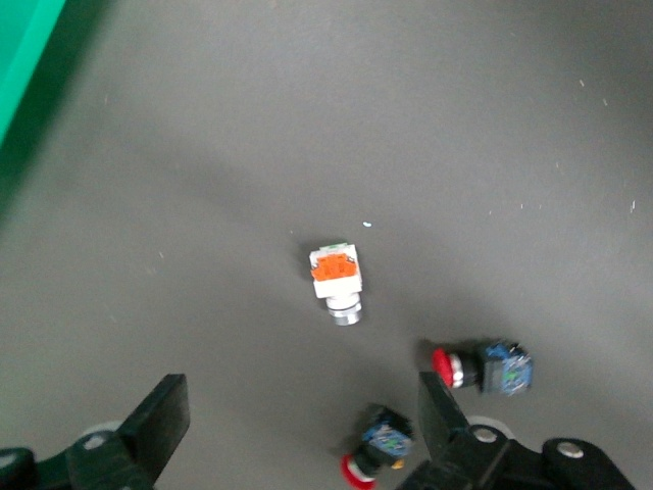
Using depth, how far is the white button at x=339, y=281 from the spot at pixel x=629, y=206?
235 mm.
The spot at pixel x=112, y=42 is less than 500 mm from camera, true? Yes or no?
Yes.
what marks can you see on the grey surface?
it has small, scattered white specks on it.
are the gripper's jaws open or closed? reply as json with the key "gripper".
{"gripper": "open"}
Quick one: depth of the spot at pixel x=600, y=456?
94 mm.
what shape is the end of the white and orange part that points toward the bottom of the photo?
it's round, like a short cylinder.
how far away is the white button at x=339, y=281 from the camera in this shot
315 mm.
